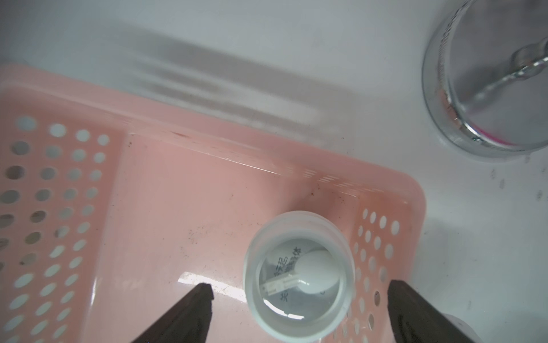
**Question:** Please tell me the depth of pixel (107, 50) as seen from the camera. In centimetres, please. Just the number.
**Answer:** 18.6

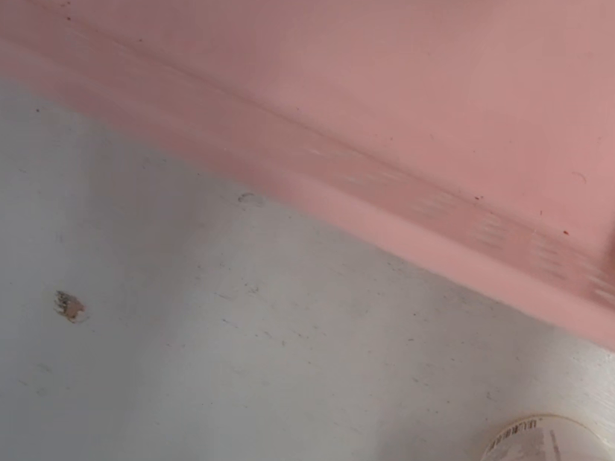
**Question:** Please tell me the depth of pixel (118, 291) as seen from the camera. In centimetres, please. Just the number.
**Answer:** 20.8

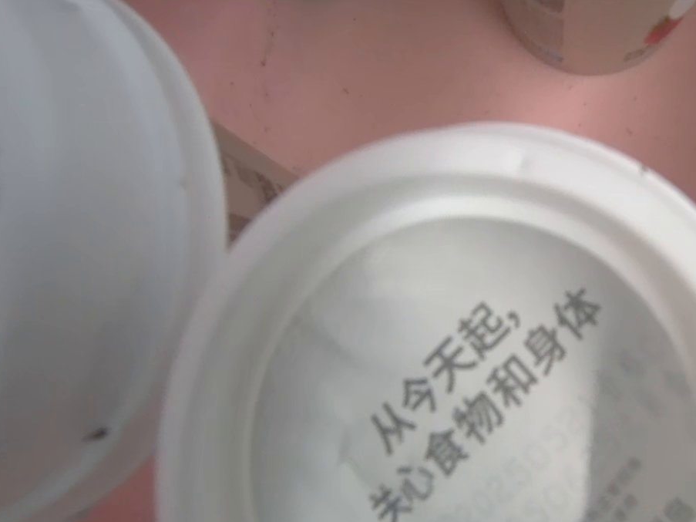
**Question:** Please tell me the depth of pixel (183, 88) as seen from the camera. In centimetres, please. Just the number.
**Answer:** 7.5

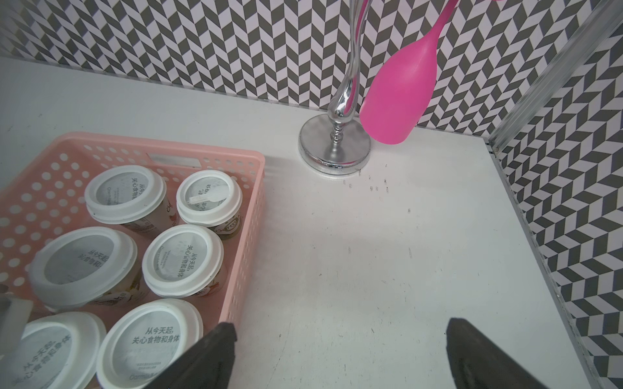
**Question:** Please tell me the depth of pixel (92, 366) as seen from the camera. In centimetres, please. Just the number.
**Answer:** 17.7

